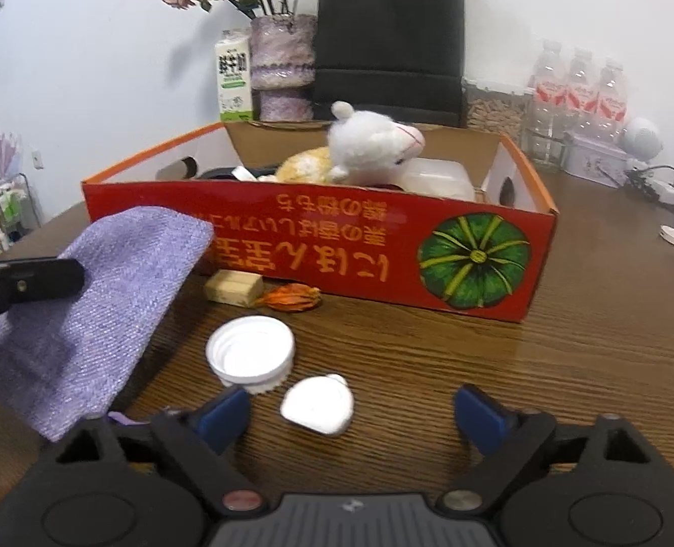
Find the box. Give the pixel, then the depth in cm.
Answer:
[332,246], 20.9 cm

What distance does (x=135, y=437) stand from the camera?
0.075 metres

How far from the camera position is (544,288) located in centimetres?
23.6

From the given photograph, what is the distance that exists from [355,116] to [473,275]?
0.434 feet

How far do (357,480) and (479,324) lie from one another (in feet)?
0.389

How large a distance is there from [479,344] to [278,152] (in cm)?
33.6

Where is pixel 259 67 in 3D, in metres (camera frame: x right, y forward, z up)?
(-0.146, 0.613, 0.386)

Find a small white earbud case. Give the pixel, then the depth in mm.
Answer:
(318, 409), 145 mm

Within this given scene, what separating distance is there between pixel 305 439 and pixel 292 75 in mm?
645

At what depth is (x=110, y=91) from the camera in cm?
90.3

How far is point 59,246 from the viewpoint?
32.5 centimetres

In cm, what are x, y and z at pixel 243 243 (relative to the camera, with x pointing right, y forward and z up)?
(-5.8, 22.6, 1.9)

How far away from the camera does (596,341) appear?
0.188 m

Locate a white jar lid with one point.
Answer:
(250, 351)

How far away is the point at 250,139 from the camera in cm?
43.1

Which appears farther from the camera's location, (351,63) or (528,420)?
(351,63)

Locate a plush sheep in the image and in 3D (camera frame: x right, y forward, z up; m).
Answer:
(368, 149), at (0.020, 0.236, 0.082)

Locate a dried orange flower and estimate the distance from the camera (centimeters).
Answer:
[292,297], 21.4 centimeters

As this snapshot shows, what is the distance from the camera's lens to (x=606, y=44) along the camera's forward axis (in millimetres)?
461

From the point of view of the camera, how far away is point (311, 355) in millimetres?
189

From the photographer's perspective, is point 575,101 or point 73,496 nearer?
point 73,496

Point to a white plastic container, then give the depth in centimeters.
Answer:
(434, 180), 29.3 centimeters

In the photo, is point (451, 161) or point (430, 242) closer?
point (430, 242)
